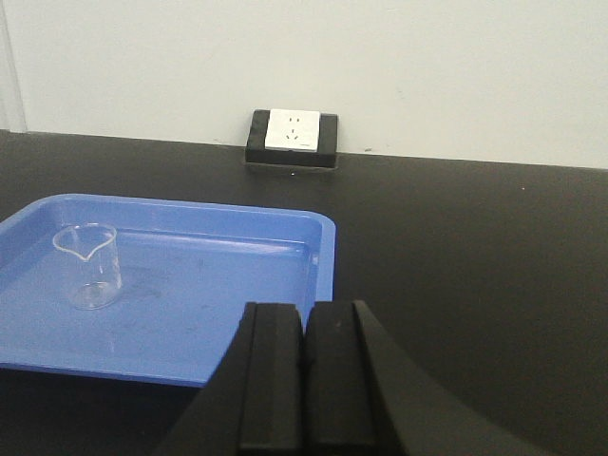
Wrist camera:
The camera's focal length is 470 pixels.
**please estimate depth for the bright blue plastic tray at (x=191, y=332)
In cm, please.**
38.3 cm

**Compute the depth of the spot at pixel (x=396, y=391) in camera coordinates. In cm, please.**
7.8 cm

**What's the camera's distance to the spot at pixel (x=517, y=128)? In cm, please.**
80.1 cm

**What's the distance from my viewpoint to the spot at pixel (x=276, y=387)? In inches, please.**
3.3 in

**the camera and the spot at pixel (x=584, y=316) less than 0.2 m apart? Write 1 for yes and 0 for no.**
0

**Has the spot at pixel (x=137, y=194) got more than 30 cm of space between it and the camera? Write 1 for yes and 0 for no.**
1

